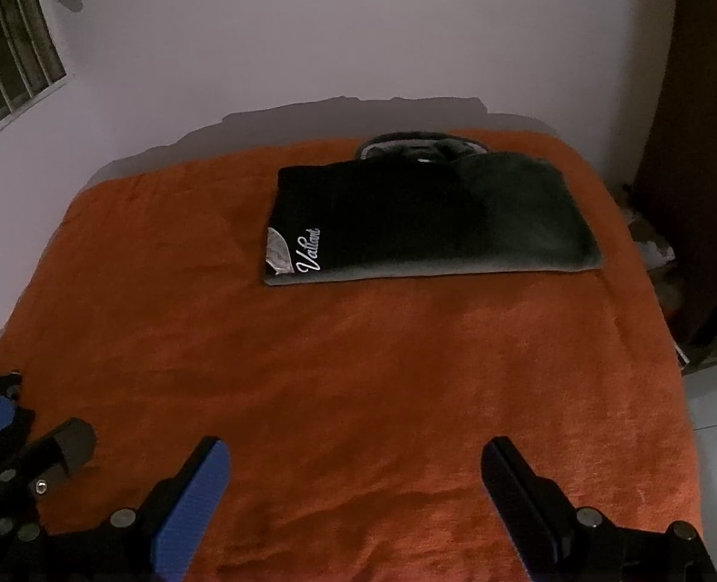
How much more distant than point (484, 494) is the shirt at (429, 222)? Measure in inches.
=> The shirt at (429, 222) is farther by 8.5 in.
distance from camera to point (539, 138)? Measure in inches.
=> That's 33.3 in.
need distance the shirt at (429, 222) to point (484, 494)
Measure in inches.
=> Roughly 16.1 in in a straight line.
What's the depth to point (140, 139)? Measure in inches.
=> The depth is 40.1 in.
